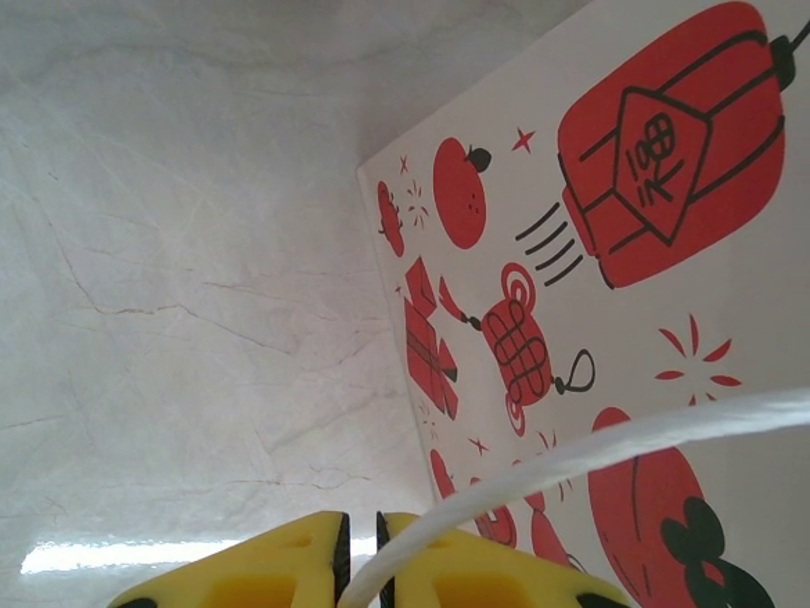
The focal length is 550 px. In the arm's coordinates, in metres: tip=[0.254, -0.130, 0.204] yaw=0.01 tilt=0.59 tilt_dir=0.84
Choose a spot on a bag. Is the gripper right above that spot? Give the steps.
Bag: at (589, 276)
Where the gripper would land: (201, 398)
Gap right in the image: about 0.064 m
Gap up in the image: about 0.047 m
Image right, in the arm's axes = (cos(yaw), sin(yaw)) = (cos(0.01), sin(0.01)) = (1.000, 0.010)
Image up, in the arm's axes = (-sin(yaw), cos(yaw)) = (-0.010, 1.000)
Move = gap right * image right + gap up * image up = 0.064 * (1.000, 0.010) + 0.047 * (-0.010, 1.000) = (0.064, 0.048) m
Goal = tip + move = (0.254, -0.130) + (0.064, 0.048) = (0.318, -0.082) m
Length of the move = sqrt(0.064^2 + 0.048^2) = 0.080 m
Lined up (within 0.02 m)? 0.080 >= 0.02, so no
